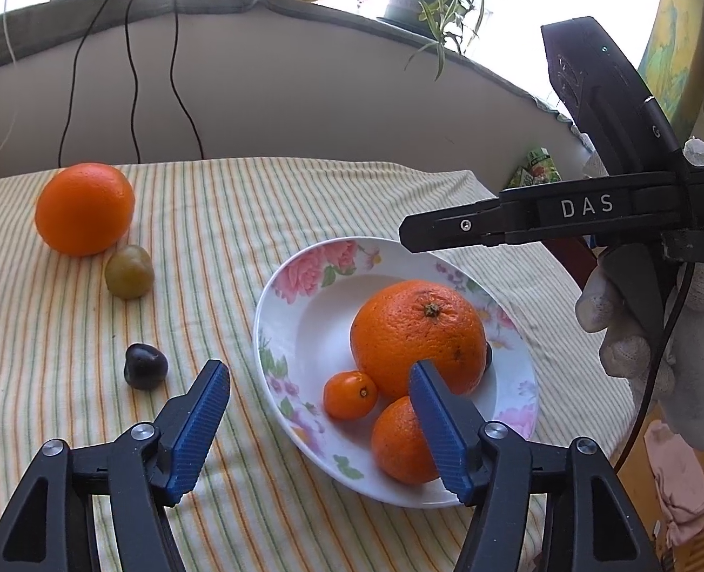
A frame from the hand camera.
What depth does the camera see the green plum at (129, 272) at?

159 mm.

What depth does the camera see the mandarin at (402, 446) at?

117 mm.

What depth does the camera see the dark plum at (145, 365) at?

131 mm.

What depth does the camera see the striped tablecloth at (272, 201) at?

286 mm.

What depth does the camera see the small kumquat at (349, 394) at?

144 mm.

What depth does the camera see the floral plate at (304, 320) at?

184 mm.

